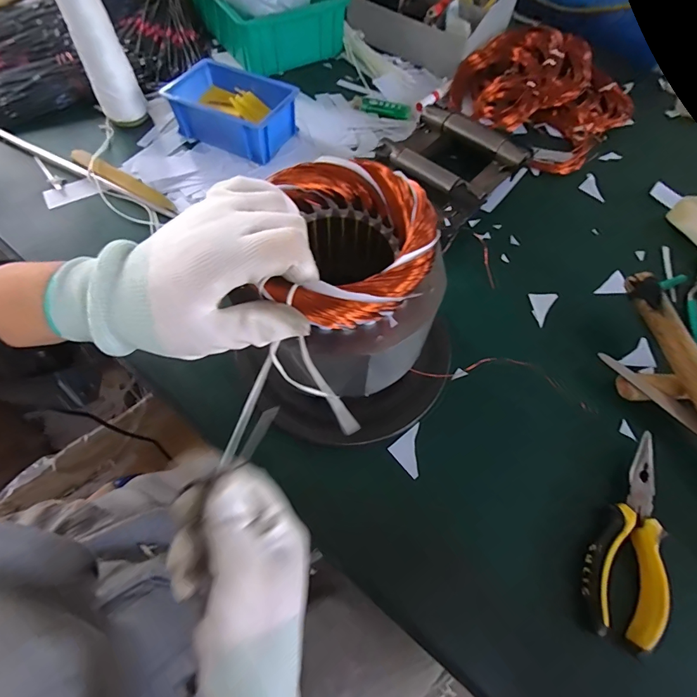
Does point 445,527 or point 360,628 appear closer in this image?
point 445,527

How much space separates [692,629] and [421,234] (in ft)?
1.185

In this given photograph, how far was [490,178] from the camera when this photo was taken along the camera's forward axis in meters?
0.465

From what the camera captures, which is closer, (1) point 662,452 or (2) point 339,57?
(1) point 662,452

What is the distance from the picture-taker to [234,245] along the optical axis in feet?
0.670

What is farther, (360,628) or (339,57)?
(339,57)

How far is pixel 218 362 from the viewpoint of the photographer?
37.4 cm

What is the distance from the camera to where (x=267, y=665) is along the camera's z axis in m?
0.203

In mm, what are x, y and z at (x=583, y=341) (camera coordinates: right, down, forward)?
(232, -7, 386)

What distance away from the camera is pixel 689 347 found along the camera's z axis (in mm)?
344

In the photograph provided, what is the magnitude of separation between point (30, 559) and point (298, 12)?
69.4 cm

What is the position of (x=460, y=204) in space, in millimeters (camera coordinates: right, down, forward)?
(126, -160, 436)

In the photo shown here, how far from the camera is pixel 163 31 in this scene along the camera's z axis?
0.610 meters

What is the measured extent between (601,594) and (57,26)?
0.927m

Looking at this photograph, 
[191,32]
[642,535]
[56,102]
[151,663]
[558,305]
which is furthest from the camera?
[191,32]

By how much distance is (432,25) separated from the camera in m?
0.579

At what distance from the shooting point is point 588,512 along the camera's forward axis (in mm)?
308

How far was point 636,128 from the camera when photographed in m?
0.573

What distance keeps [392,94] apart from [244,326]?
1.792ft

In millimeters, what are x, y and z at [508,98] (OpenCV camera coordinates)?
(237, -370, 578)

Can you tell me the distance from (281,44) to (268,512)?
64.4 centimetres

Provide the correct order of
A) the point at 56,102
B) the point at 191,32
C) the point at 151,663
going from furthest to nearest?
1. the point at 191,32
2. the point at 56,102
3. the point at 151,663

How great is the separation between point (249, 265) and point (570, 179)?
50.2 centimetres
